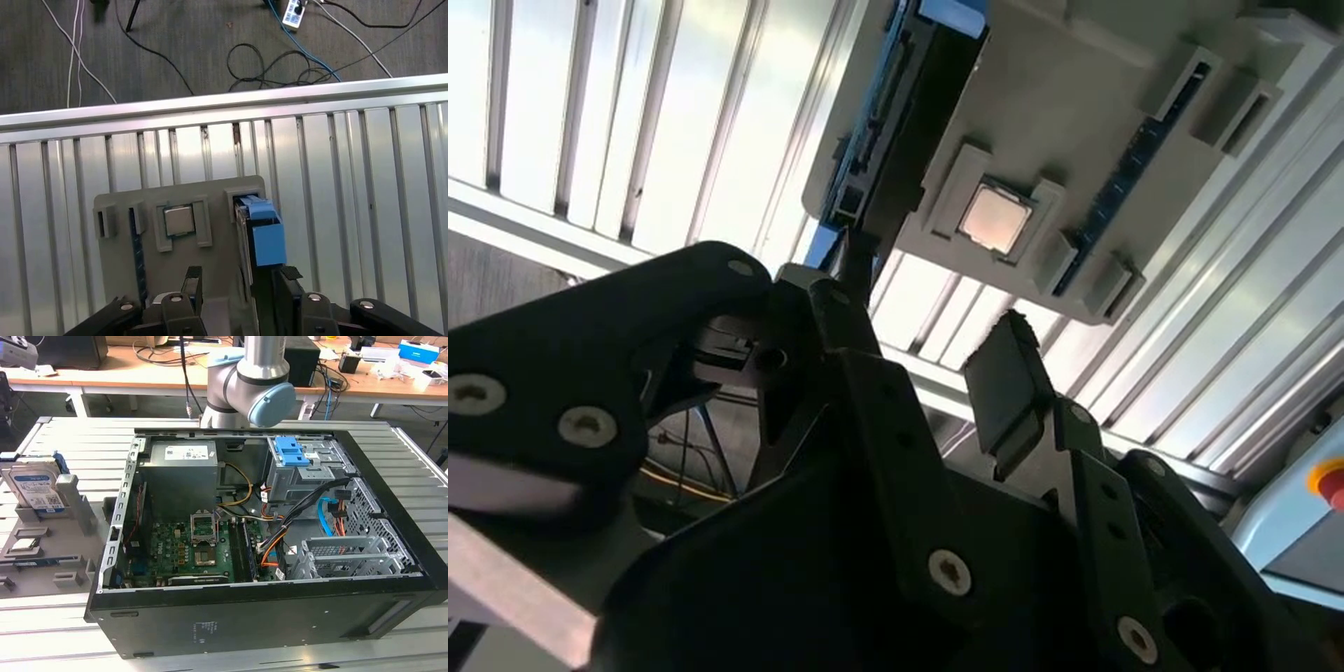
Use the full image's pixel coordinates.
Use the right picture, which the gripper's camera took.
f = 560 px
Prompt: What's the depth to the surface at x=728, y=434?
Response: 153.3 cm from the camera.

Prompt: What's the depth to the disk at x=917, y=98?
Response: 15.5 cm from the camera.

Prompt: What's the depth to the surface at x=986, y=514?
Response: 8.6 cm from the camera.

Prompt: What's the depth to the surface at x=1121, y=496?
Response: 9.4 cm from the camera.

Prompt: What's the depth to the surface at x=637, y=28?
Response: 28.6 cm from the camera.

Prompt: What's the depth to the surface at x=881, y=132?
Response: 16.0 cm from the camera.

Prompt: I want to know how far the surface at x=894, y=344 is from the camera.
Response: 38.4 cm.

